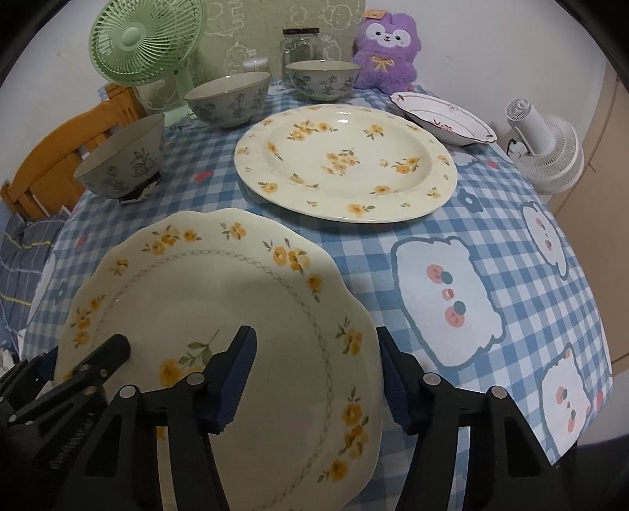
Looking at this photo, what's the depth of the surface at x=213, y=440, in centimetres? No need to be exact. 10 cm.
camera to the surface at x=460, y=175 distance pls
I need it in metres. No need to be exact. 0.23 m.
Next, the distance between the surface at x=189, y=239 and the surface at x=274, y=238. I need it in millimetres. 64 mm.
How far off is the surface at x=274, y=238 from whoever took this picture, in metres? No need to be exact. 0.14 m.
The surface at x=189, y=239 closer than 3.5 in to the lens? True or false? False.
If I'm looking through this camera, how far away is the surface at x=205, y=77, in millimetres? 393 mm.
